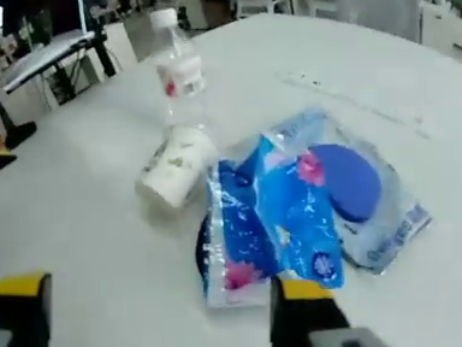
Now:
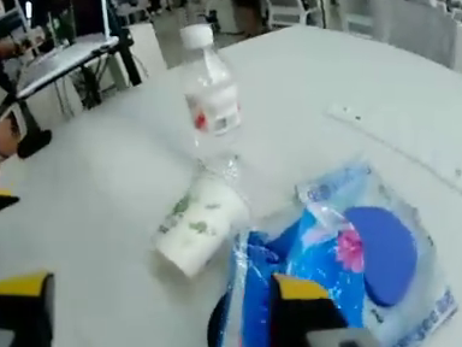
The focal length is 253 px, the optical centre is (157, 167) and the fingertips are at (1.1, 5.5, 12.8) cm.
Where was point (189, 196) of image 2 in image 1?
[166, 141]
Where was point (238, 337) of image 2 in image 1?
[222, 250]
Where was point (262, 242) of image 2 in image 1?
[231, 169]
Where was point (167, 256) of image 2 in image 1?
[152, 187]
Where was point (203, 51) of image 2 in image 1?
[170, 30]
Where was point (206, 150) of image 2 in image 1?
[180, 118]
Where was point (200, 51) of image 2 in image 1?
[167, 31]
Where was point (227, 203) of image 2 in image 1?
[199, 142]
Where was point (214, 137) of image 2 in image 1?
[185, 102]
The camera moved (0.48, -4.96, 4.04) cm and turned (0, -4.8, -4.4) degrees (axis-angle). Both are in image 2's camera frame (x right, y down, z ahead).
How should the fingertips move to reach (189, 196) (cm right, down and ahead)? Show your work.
In image 1: (166, 141)
Lens distortion: small
With the camera's turn undone = (166, 141) rotated by (0, 4.8, 4.4) degrees = (189, 142)
Disparity in y = 142 - 196 = -54 px
Pixels from centre = 142 - 167 = -25 px
Depth = (focal length * move down - pixels from centre * move ahead) / disparity = (253 * (-4.96) - (-25) * 4.04) / (-54) = (-1254.88 - (-101)) / (-54) = -1153.88 / (-54) = 21.4 cm
Right of the camera = (x - centre x) * depth / focal length = (189 - 157) * 21.4 / 253 = 2.7 cm
Down from the camera = (y - centre y) * depth / focal length = (196 - 167) * 21.4 / 253 = 2.5 cm
From the fingertips = (right, down, depth) - fingertips = (2.7, 2.5, 21.4) - (1.1, 5.5, 12.8) = (1.6, -3.0, 8.6) cm
Is that point where the fingertips would close? no
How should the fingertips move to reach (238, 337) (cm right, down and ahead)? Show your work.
In image 1: (222, 250)
Lens distortion: too large to triangulate
Estimated depth: about 13.9 cm
Right of the camera: about 5.7 cm
Down from the camera: about 11.8 cm
From the fingertips = (right, down, depth) - fingertips = (5.7, 11.8, 13.9) - (1.1, 5.5, 12.8) = (4.6, 6.3, 1.1) cm
Is that point where the fingertips would close? no
